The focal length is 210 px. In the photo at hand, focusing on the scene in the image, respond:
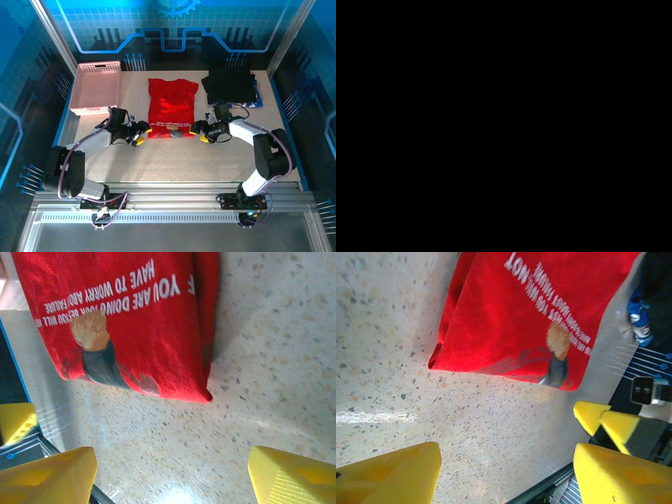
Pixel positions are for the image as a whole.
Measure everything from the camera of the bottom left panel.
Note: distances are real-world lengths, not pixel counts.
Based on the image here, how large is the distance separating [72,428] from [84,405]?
0.107 m

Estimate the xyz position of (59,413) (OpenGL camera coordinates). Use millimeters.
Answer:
(-215, -65, -401)

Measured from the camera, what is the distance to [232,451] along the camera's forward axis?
5.18 inches

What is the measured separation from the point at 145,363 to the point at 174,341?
1.08 inches

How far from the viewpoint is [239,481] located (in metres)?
0.135

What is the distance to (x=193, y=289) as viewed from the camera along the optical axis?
0.096m

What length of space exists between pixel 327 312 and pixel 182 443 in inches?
4.93

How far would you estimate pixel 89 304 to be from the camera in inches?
6.38

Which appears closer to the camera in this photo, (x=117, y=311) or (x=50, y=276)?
(x=117, y=311)

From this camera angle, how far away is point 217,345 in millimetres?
115

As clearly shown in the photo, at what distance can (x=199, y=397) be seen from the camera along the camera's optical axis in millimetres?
106

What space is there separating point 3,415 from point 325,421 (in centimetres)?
33.5

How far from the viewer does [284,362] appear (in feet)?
0.308

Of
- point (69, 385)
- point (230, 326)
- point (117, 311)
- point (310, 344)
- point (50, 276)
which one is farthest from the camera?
point (69, 385)

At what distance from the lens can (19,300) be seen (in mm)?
355

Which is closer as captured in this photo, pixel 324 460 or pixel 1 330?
pixel 324 460

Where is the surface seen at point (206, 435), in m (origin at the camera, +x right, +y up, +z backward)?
(0.026, -0.039, -0.143)
